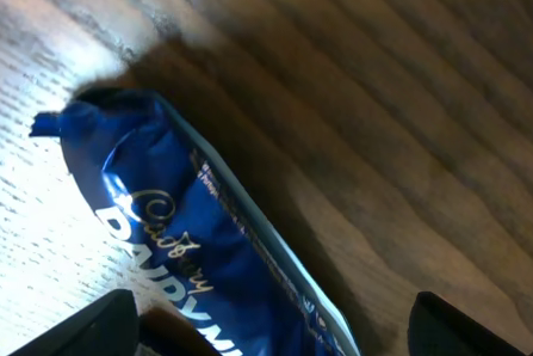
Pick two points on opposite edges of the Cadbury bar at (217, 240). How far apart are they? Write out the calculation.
Physical size ≈ 3.4 cm
Edges: (160, 287), (258, 208)
Size in pixels = √((258 − 160)² + (287 − 208)²) = 126 px
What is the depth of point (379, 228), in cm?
12.7
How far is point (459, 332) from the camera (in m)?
0.072
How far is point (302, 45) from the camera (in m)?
0.102
